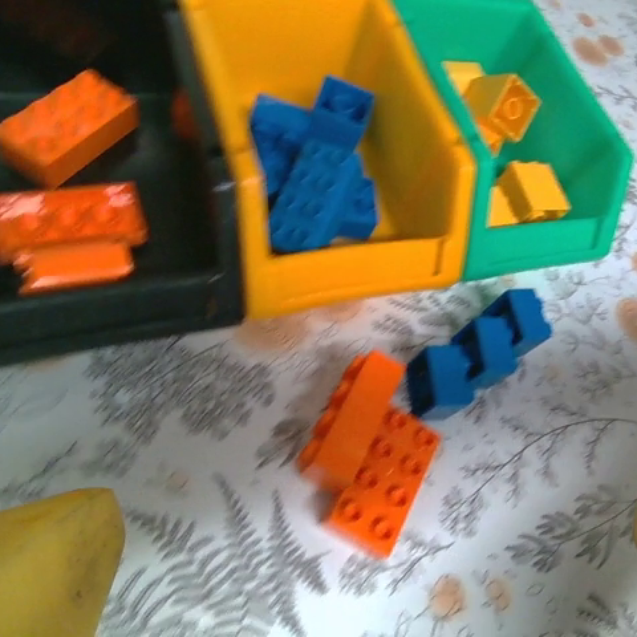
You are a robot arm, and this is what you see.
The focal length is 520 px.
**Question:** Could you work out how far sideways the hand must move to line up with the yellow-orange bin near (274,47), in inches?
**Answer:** 2.3 inches to the left, roughly.

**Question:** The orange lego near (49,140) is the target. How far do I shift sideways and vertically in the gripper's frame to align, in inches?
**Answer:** Shift 6.3 inches to the left and 1.6 inches up.

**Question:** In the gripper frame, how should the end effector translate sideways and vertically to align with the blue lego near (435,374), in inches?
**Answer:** To line the gripper up with the blue lego near (435,374) in its own frame, it should move 1.2 inches to the right and 2.6 inches down.

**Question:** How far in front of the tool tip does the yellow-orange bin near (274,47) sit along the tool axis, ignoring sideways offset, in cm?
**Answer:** Something like 27.7 centimeters.

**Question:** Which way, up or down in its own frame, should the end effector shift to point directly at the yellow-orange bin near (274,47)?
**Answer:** Go up.

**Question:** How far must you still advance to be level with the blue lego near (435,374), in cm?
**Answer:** I'd say 15.0 centimeters.

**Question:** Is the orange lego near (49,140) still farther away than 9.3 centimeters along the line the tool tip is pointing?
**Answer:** yes

